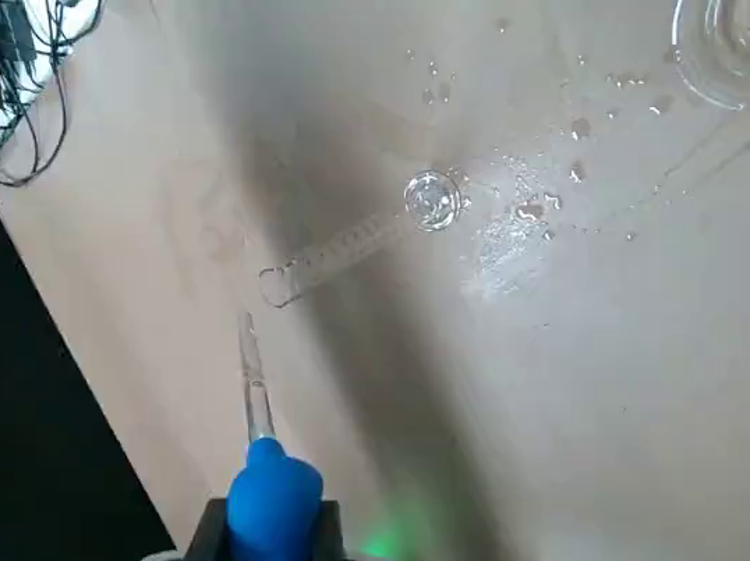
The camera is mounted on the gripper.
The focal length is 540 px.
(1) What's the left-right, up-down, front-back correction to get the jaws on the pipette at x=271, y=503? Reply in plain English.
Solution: The pipette at x=271, y=503 is 0 centimetres left, 1 centimetre up and 2 centimetres back.
